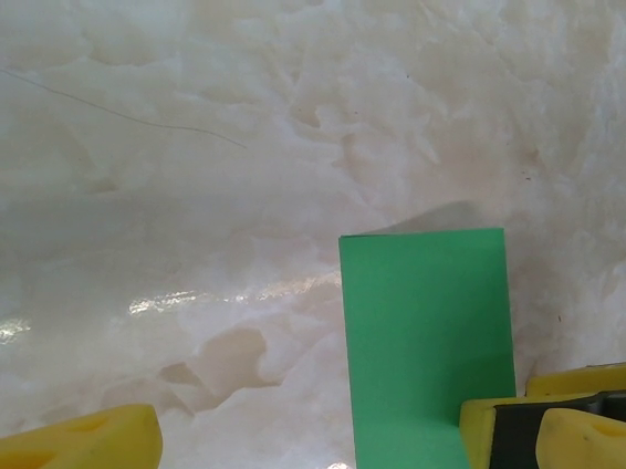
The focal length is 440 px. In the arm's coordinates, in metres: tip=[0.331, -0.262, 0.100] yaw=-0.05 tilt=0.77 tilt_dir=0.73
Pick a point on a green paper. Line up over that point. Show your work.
Green paper: at (426, 295)
Going straight down, the gripper lands at: (222, 370)
Error right in the picture ≈ 0.098 m
Error up in the picture ≈ 0.028 m
Picture right, in the arm's axes = (cos(yaw), sin(yaw)) = (cos(-0.05), sin(-0.05)) = (0.999, -0.050)
Picture up, in the arm's axes = (-sin(yaw), cos(yaw)) = (0.050, 0.999)
Move = error right × picture right + error up × picture up = 0.098 × (0.999, -0.050) + 0.028 × (0.050, 0.999) = (0.099, 0.023) m
Goal = tip + move = (0.331, -0.262) + (0.099, 0.023) = (0.430, -0.239) m
Distance to move = √(0.099² + 0.023²) = 0.102 m
Lined up before the move (within 0.02 m)? 0.102 ≥ 0.02, so no
